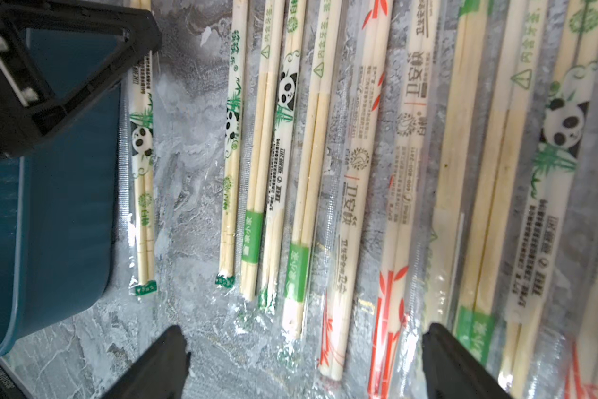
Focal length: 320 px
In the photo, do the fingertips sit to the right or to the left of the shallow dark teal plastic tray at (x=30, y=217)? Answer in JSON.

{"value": "right"}

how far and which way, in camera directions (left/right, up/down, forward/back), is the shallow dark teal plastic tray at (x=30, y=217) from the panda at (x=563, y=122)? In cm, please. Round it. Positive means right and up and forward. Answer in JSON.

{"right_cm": -26, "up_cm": -4, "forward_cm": 8}

